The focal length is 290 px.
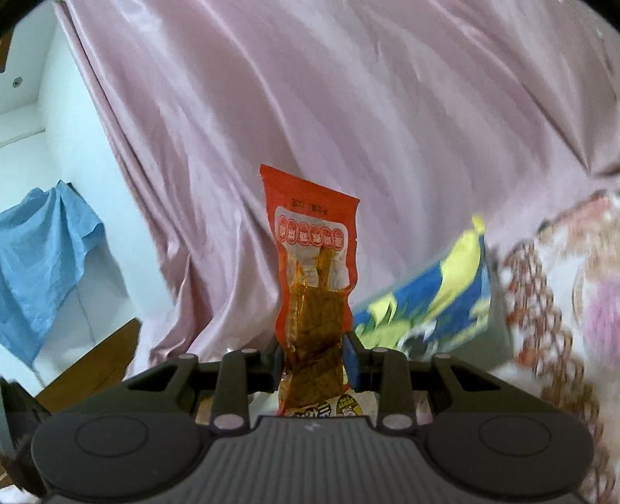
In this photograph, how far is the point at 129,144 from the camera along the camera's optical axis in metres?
0.601

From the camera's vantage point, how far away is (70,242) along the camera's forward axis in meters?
1.111

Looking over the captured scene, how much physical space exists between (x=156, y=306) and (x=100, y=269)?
48.4 cm

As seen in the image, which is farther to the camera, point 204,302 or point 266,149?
point 204,302

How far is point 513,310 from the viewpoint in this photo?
20.6cm

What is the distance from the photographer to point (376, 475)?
40mm

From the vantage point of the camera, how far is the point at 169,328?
60.9 cm

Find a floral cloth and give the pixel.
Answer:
(561,310)

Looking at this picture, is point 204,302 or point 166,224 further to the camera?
point 204,302

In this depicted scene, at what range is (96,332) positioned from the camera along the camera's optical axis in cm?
112.4

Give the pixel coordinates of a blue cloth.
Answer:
[46, 252]

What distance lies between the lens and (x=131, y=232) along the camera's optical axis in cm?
109.2

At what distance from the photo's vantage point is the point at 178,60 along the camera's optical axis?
453 millimetres

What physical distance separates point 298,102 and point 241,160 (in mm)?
167

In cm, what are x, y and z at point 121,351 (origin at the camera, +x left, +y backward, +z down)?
(96.1, -115.8, 40.7)

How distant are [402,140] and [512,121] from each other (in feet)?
0.684

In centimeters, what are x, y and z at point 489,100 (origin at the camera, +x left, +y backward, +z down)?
(-29.2, -34.9, -28.0)

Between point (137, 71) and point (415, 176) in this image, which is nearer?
point (415, 176)

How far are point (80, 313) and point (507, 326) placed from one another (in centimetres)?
163.9
